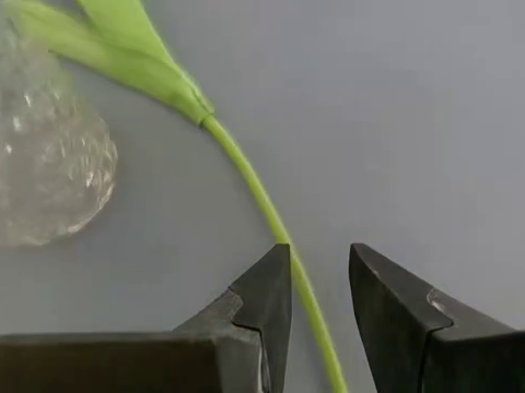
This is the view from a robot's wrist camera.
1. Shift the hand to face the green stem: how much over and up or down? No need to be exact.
Left: 5 millimetres, then down: 16 millimetres
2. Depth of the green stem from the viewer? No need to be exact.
128 millimetres
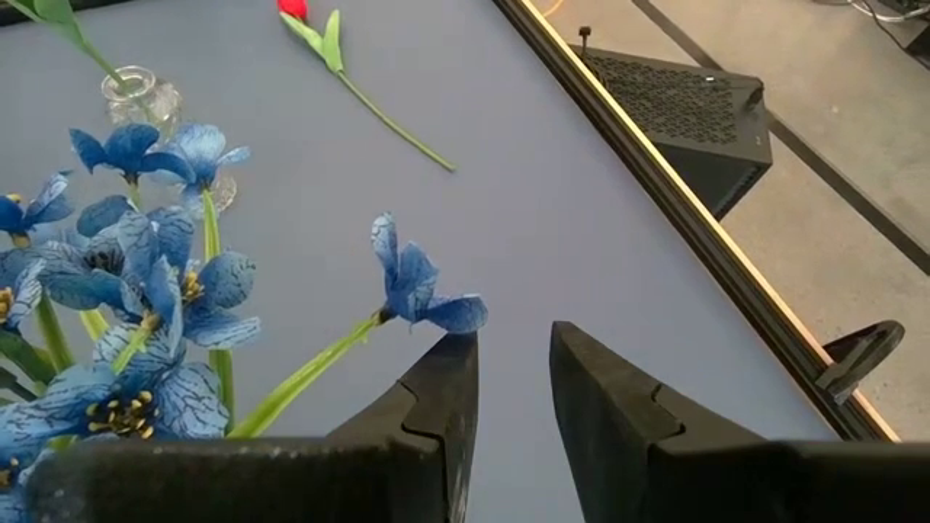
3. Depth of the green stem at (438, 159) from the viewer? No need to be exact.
492 millimetres
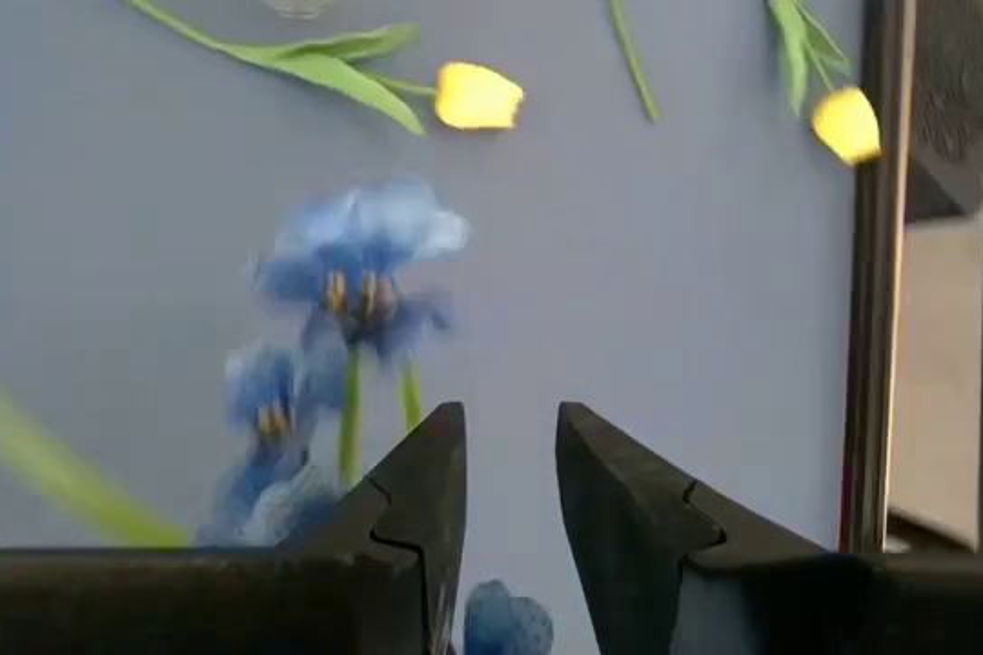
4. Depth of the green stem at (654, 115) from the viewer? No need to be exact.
398 millimetres
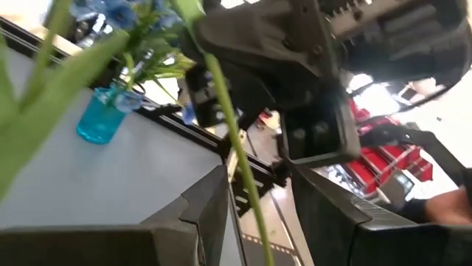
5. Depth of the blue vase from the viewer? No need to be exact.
403 millimetres
